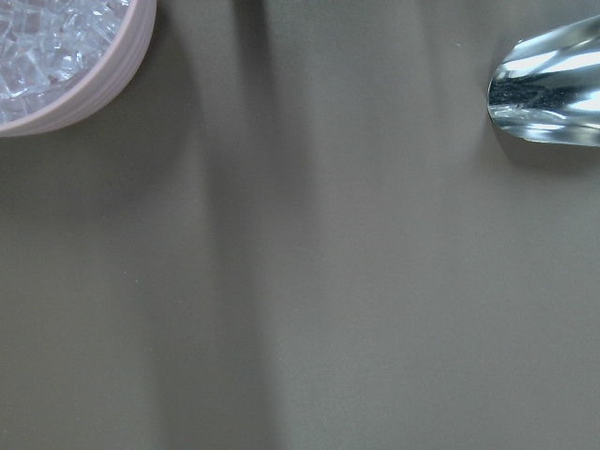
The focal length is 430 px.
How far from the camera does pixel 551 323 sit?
1.043ft

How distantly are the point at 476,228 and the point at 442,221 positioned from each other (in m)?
0.03

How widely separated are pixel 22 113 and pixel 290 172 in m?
0.17

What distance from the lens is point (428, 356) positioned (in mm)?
320

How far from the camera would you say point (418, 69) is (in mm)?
322

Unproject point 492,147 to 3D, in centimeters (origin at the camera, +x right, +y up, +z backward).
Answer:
(14.2, 5.6, -32.0)

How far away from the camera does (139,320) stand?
32.6 cm

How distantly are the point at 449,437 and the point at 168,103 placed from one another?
1.065 feet

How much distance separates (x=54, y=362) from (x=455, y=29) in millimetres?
391

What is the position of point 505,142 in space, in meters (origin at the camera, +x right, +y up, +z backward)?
(0.151, 0.060, -0.320)

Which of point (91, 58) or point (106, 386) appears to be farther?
point (106, 386)

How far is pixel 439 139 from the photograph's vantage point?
322 mm

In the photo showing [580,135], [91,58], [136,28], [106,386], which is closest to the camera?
[136,28]

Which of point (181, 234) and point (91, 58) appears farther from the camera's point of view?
point (181, 234)

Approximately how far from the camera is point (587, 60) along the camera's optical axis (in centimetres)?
30.2

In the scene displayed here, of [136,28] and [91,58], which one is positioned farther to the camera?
[91,58]

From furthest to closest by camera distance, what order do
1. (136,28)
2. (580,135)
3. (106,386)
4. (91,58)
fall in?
(106,386) > (580,135) > (91,58) > (136,28)

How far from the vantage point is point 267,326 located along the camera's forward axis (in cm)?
32.3

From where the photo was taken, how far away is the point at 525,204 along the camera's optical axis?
319 mm

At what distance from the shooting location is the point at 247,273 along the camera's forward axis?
12.76 inches

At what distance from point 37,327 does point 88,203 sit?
0.334ft

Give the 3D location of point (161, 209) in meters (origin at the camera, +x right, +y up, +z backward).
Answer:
(-0.105, 0.011, -0.326)

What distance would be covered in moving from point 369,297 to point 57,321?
236 millimetres
